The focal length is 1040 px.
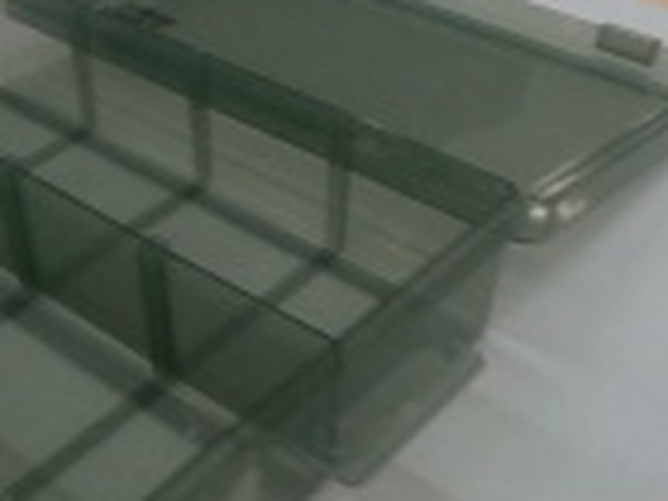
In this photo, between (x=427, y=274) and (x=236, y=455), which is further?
(x=427, y=274)

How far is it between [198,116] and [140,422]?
9.7 cm

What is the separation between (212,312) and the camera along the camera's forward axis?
212 mm

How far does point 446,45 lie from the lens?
1.210 ft

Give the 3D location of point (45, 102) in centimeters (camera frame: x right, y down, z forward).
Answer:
(-9.3, -4.7, 33.4)

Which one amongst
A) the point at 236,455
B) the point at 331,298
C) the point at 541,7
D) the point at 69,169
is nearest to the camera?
the point at 236,455

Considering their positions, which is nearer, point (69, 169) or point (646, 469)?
point (646, 469)

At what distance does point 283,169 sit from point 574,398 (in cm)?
9.6

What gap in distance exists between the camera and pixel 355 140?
0.258m

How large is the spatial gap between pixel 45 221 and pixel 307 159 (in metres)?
0.070

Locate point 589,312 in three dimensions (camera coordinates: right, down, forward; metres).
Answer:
(0.064, 0.016, 0.264)

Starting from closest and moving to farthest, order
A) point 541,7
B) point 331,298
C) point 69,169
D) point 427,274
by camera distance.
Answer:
1. point 427,274
2. point 331,298
3. point 69,169
4. point 541,7

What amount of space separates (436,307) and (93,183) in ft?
0.418

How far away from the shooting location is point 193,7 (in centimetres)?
36.8

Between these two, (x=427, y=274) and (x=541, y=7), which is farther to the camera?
(x=541, y=7)

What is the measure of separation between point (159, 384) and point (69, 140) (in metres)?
0.112

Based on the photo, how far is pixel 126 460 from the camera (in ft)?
0.712

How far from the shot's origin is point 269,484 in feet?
0.626

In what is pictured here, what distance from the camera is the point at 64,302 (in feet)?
0.831

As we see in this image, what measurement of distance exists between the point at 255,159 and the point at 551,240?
0.272ft

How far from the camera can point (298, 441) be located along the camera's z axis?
0.191 metres

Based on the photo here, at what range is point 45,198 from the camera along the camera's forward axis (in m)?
0.233

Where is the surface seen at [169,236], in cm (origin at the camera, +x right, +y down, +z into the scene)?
(-4.5, -0.3, 28.2)
